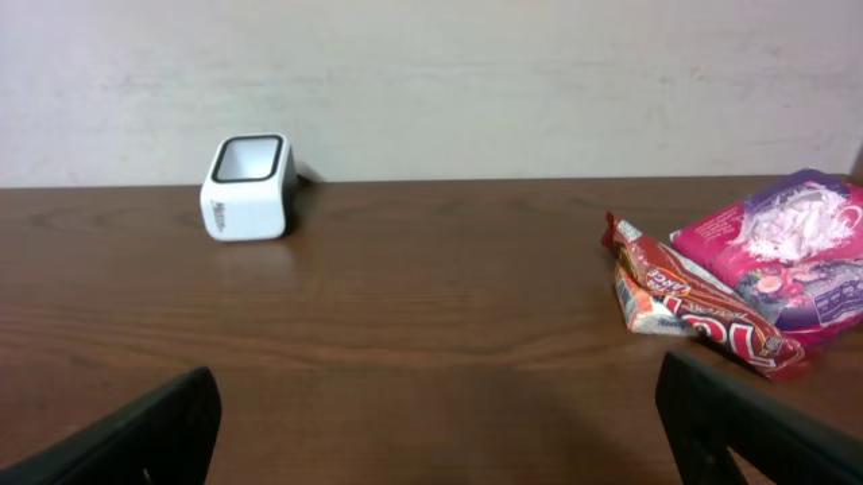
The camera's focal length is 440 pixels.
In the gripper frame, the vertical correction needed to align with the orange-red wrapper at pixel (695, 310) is 10.8 cm down.
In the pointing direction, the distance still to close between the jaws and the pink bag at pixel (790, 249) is 22.5 cm.
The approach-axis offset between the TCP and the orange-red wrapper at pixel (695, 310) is 19.9 cm.
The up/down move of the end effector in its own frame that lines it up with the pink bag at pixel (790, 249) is 7.1 cm down.
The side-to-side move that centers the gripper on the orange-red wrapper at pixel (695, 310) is 19.6 cm right.
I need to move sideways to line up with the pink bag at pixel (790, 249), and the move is 27.3 cm right.
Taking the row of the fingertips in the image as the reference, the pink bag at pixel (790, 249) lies above it.
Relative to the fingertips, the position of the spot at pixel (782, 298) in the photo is higher.
